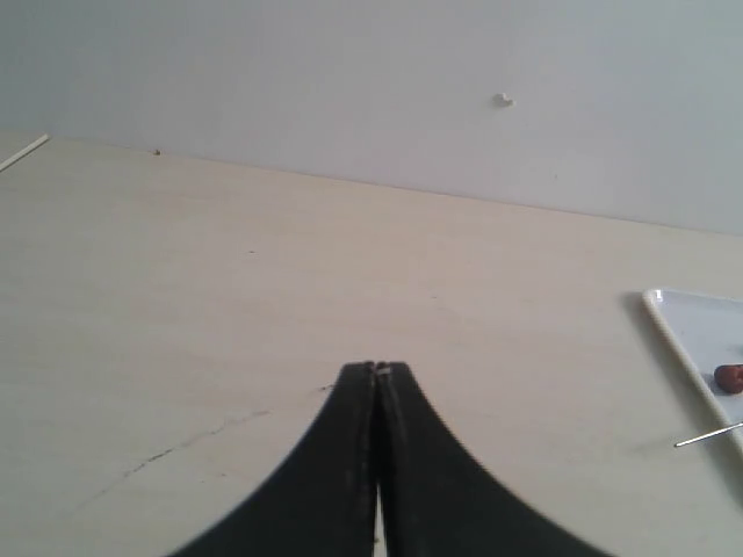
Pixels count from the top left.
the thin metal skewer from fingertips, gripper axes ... 24.4 cm to the right / 18.4 cm down / 23.1 cm forward
